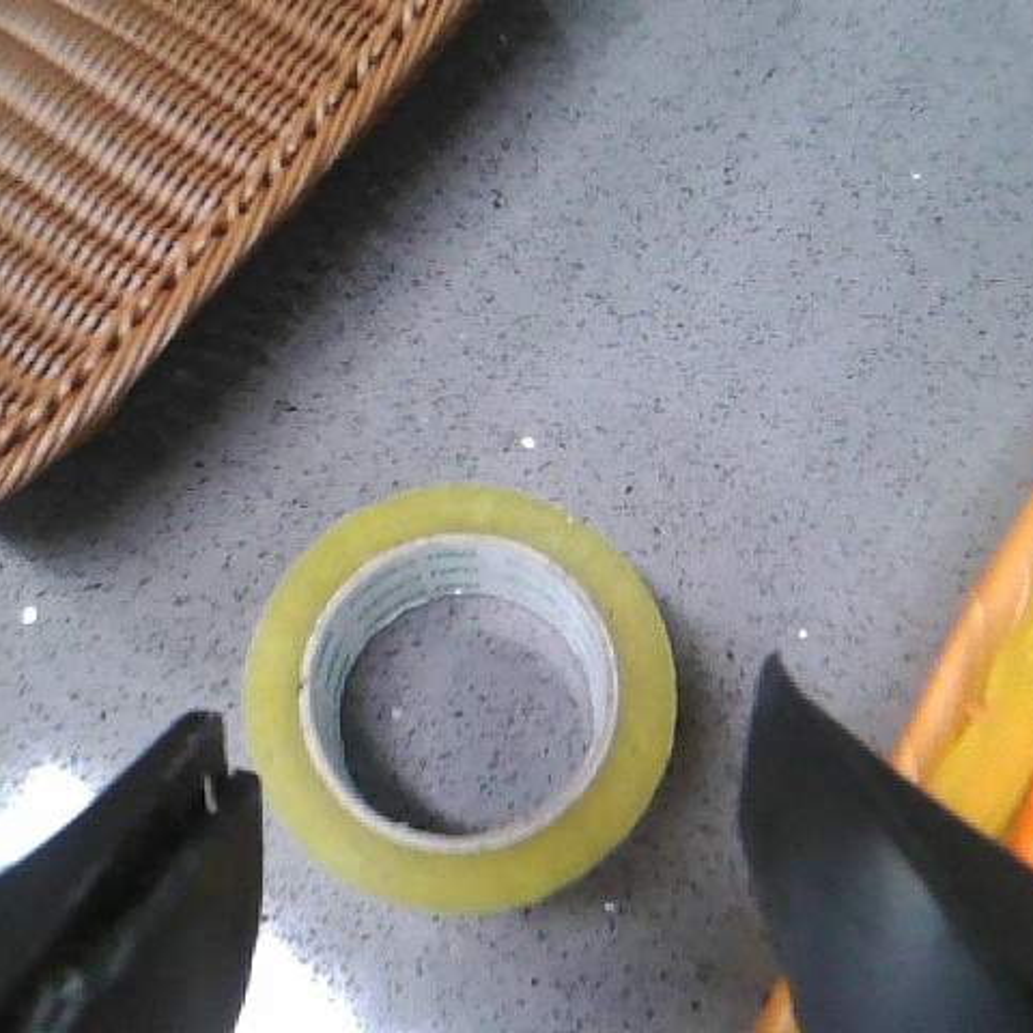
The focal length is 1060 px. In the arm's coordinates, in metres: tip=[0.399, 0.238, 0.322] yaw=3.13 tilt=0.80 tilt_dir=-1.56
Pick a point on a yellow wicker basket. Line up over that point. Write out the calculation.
Yellow wicker basket: pixel (1027, 655)
Spot straight below the gripper: (515, 895)
Gap right in the image ≈ 0.133 m
Gap up in the image ≈ 0.057 m
Image right, in the arm's axes = (cos(yaw), sin(yaw)) = (cos(3.13), sin(3.13)) = (-1.000, 0.012)
Image up, in the arm's axes = (-sin(yaw), cos(yaw)) = (-0.012, -1.000)
Move = gap right · image right + gap up · image up = 0.133 · (-1.000, 0.012) + 0.057 · (-0.012, -1.000) = (-0.134, -0.055) m
Goal = tip + move = (0.399, 0.238) + (-0.134, -0.055) = (0.265, 0.183) m
Distance to move = √((-0.134)² + (-0.055)²) = 0.145 m
Lined up before moving (within 0.02 m)? 0.145 ≥ 0.02, so no
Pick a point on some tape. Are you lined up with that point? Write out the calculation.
Tape: pixel (468, 539)
Spot straight below the gripper: (515, 895)
Gap right in the image ≈ -0.010 m
Gap up in the image ≈ 0.091 m
Image right, in the arm's axes = (cos(yaw), sin(yaw)) = (cos(3.13), sin(3.13)) = (-1.000, 0.012)
Image up, in the arm's axes = (-sin(yaw), cos(yaw)) = (-0.012, -1.000)
Move = gap right · image right + gap up · image up = -0.010 · (-1.000, 0.012) + 0.091 · (-0.012, -1.000) = (0.009, -0.091) m
Goal = tip + move = (0.399, 0.238) + (0.009, -0.091) = (0.408, 0.147) m
Distance to move = √(0.009² + (-0.091)²) = 0.091 m
Lined up (within 0.02 m)? 0.091 ≥ 0.02, so no
